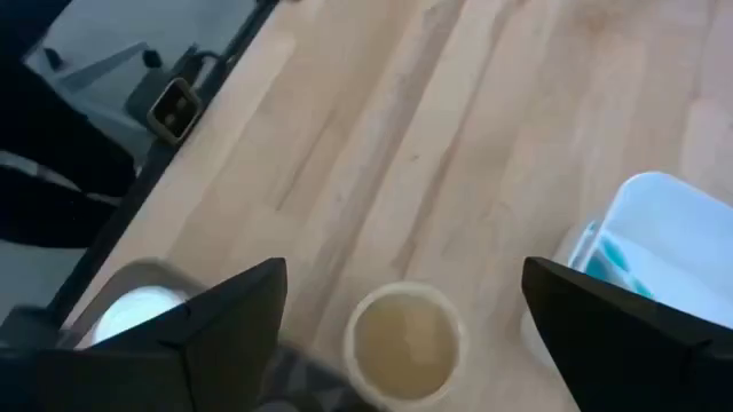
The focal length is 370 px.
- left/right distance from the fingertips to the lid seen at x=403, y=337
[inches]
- Right 0.3 inches.
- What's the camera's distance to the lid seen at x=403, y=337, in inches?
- Roughly 7.3 inches.
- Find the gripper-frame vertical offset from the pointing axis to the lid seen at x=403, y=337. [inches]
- Down 2.7 inches.
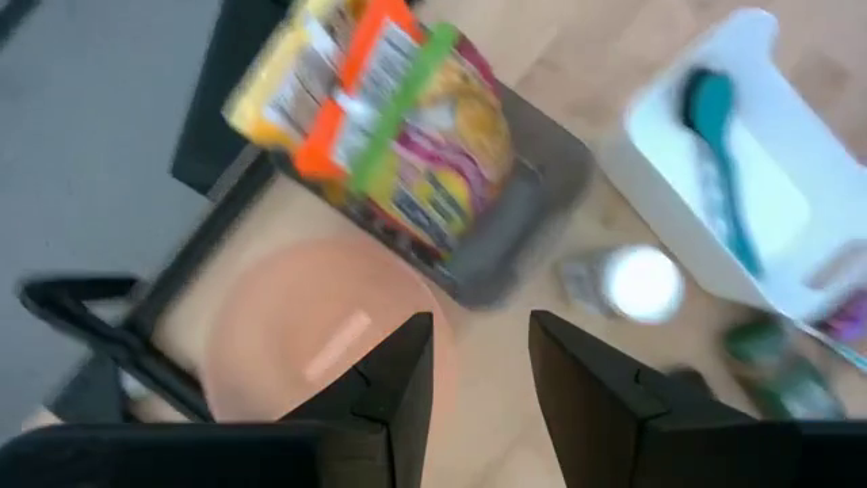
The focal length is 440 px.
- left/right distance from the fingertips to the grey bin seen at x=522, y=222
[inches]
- Right 2.2 inches.
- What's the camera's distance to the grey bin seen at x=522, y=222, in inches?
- Roughly 13.6 inches.
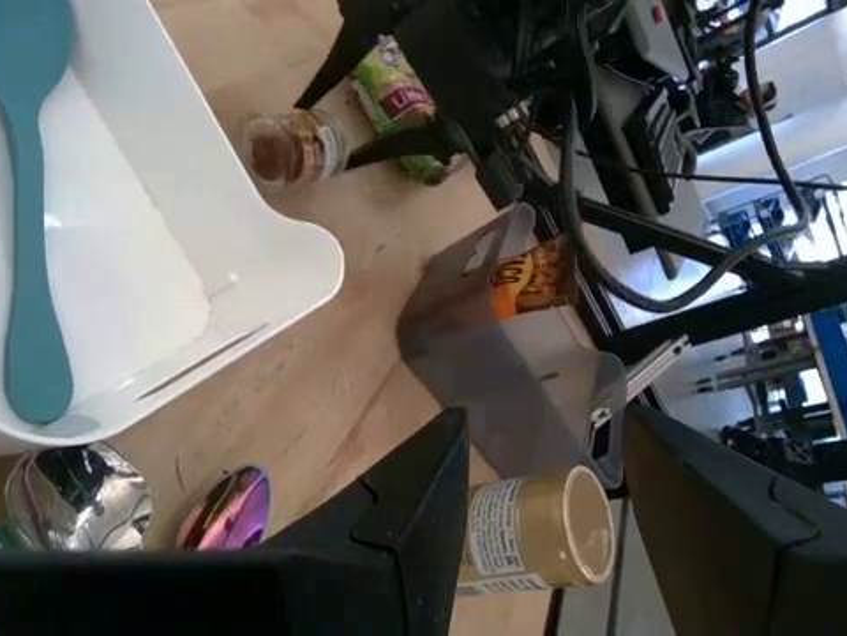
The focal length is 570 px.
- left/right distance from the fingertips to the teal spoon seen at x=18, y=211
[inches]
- Left 7.1 inches.
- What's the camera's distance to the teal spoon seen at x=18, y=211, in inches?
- Roughly 8.0 inches.
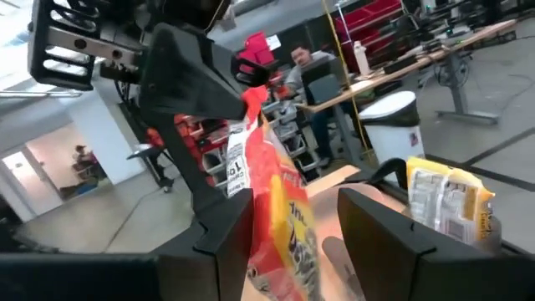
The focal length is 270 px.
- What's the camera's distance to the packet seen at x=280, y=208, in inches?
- Roughly 4.1 inches.
